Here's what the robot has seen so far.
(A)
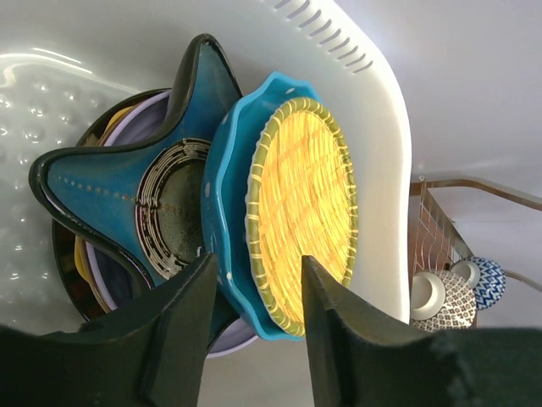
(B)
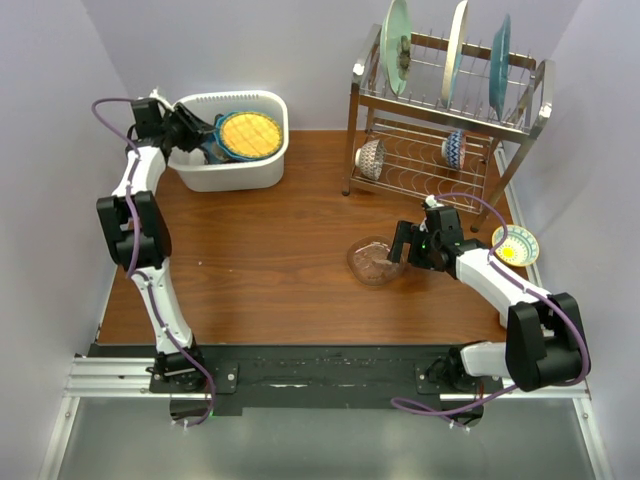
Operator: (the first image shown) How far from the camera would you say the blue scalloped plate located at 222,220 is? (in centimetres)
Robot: 17.4
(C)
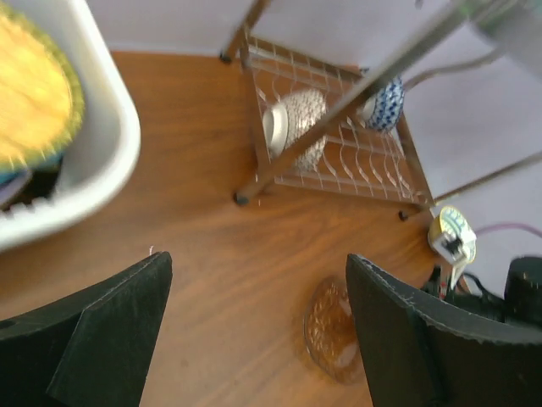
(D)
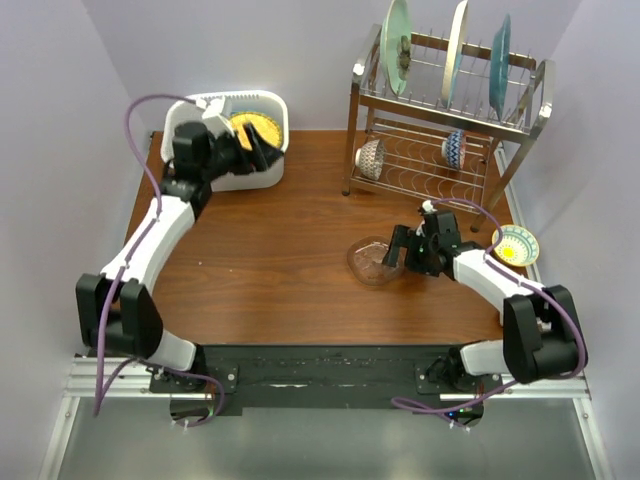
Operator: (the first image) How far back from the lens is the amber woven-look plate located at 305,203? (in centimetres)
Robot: 26.2
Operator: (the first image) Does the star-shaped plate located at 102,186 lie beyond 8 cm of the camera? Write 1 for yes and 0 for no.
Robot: 1
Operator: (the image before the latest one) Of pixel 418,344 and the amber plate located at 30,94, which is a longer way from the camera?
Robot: amber plate located at 30,94
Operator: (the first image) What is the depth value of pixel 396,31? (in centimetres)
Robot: 25.0
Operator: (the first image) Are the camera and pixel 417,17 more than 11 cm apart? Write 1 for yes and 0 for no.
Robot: 1
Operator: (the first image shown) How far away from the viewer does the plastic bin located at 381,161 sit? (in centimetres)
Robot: 31.7
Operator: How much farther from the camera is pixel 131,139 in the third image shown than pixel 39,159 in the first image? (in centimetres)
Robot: 14.0
